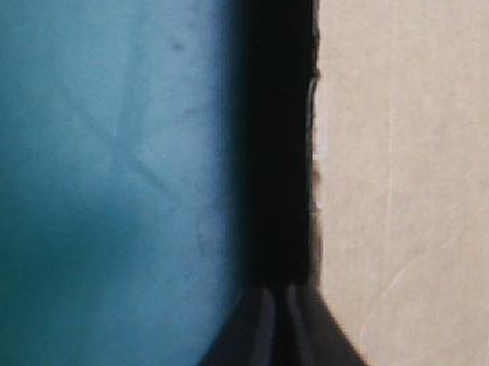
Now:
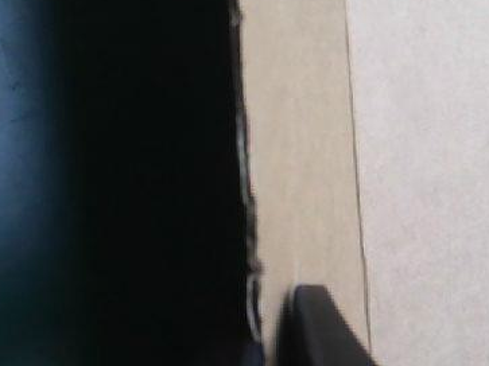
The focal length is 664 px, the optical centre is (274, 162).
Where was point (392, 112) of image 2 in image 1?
out of view
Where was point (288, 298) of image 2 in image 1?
on the gripper
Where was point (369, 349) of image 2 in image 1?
out of view
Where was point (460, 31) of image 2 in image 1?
out of view
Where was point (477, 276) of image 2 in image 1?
out of view
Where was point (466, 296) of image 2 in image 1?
out of view
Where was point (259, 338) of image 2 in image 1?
on the gripper
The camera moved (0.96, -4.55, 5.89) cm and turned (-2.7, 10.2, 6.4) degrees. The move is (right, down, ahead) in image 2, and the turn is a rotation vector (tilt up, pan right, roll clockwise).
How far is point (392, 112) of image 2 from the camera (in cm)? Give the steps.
In image 1: out of view, so can't triangulate
Depth ≈ 19.7 cm
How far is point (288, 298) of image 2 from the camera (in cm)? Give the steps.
In image 1: it moves with the camera, so can't triangulate
Depth ≈ 11.1 cm
